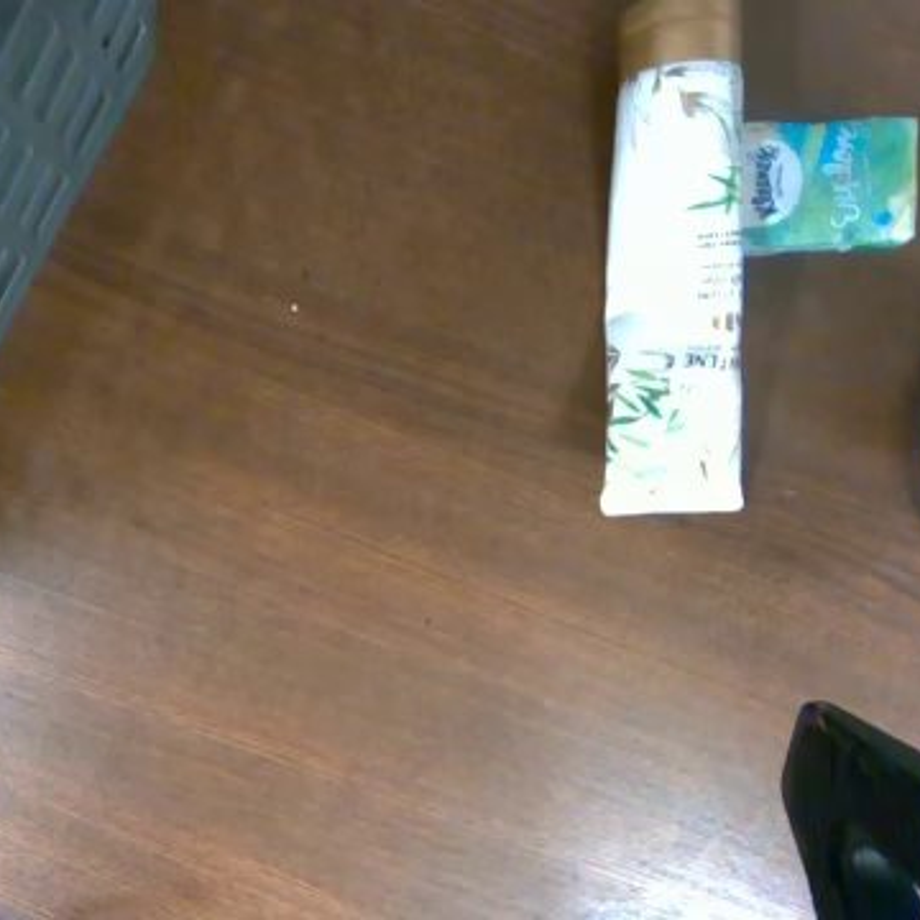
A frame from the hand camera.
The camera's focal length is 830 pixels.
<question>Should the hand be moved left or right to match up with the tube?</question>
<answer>right</answer>
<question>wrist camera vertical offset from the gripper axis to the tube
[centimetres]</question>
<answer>up by 2.3 centimetres</answer>
